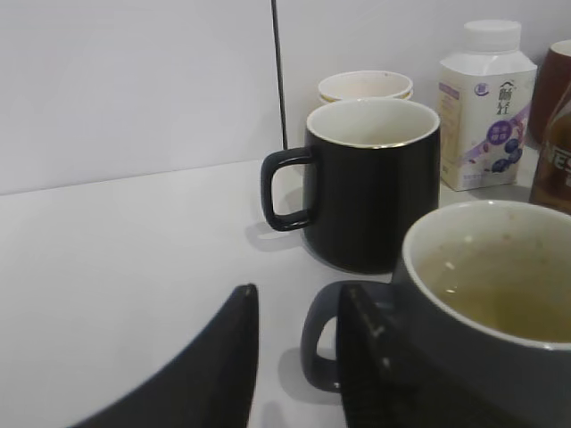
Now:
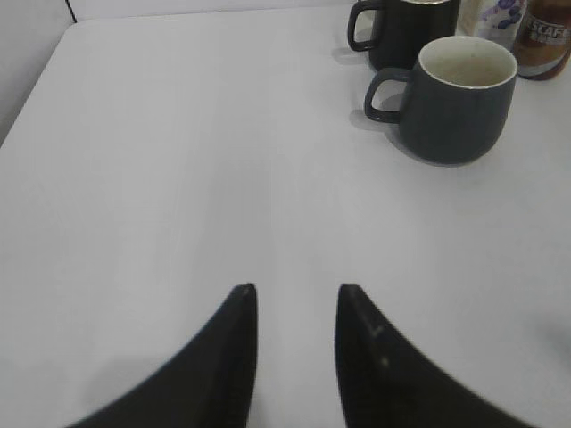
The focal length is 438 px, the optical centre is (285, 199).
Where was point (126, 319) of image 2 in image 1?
out of view
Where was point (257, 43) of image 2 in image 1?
[127, 226]
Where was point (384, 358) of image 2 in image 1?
on the gripper
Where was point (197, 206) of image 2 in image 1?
out of view
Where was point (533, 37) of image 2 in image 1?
[569, 183]
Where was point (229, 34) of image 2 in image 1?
[86, 216]
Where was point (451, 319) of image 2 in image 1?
out of view
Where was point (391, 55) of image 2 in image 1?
[340, 233]
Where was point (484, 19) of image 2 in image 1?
[471, 161]
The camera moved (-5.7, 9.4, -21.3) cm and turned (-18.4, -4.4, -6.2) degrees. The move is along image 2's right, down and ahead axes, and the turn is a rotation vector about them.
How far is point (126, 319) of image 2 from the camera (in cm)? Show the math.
Same point in image 1: out of view, so can't triangulate
Estimated depth ≈ 30.6 cm
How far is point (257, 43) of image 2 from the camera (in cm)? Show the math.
Same point in image 1: (127, 226)
Lens distortion: small
With the camera's turn undone = (127, 226) rotated by (18.4, 4.4, 6.2) degrees = (165, 68)
Parallax in x = 165 - 257 = -92 px
Pixels from centre = 165 - 285 = -120 px
Depth = (focal length · move right - pixels from centre · move ahead) / parallax = (438 · (-5.7) - (-120) · (-21.3)) / (-92) = (-2496.6 - 2556) / (-92) = -5052.6 / (-92) = 54.9 cm
